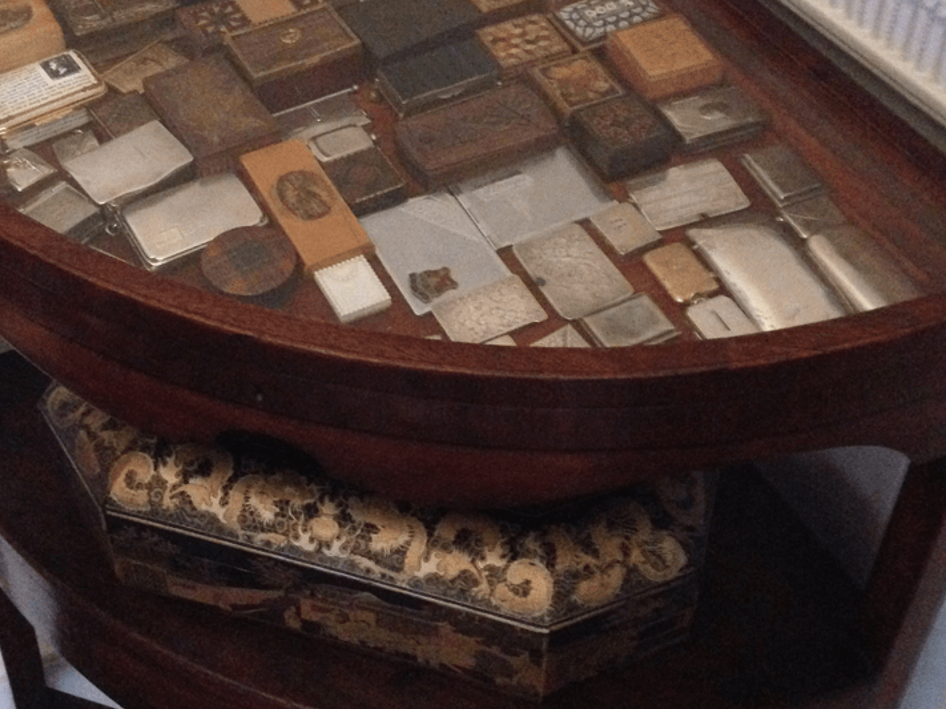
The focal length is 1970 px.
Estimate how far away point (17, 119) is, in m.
1.160
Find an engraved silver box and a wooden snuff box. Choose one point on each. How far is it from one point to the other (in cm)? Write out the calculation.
Engraved silver box: at (188, 217), depth: about 109.4 cm
Wooden snuff box: at (297, 59), depth: about 117.3 cm
Gap in the image plane: about 11.1 cm
Depth gap = 117.3 - 109.4 = 7.9 cm
Distance = sqrt(gap in the image plane^2 + depth gap^2) = sqrt(11.1^2 + 7.9^2) = 13.6 cm
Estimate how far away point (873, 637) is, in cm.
122.5
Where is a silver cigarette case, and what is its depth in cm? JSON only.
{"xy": [765, 276], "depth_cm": 105.5}
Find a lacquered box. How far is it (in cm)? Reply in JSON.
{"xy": [397, 558], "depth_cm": 117.7}
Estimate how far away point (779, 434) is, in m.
1.041
